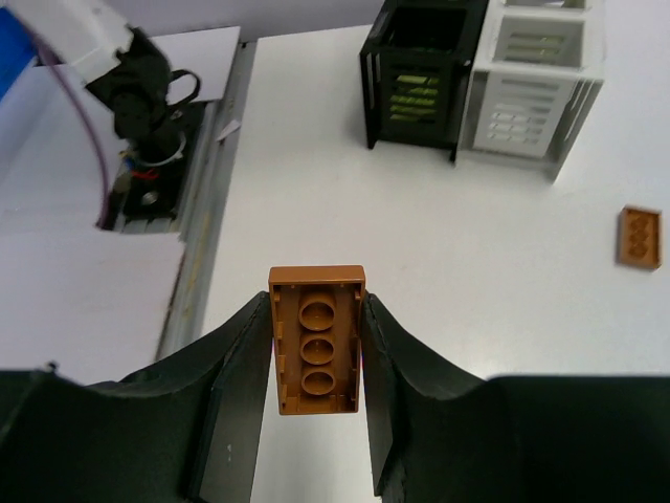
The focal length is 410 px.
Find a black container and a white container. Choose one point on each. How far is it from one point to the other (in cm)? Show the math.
Black container: pixel (417, 55), depth ≈ 38.8 cm
White container: pixel (538, 68), depth ≈ 35.5 cm
Gap across the image ≈ 10.4 cm
Depth gap = 38.8 - 35.5 = 3.3 cm
Distance = √(gap across the image² + depth gap²) = √(10.4² + 3.3²) = 10.9 cm
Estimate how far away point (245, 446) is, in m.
0.100
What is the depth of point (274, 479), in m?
0.331
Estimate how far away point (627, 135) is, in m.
0.469
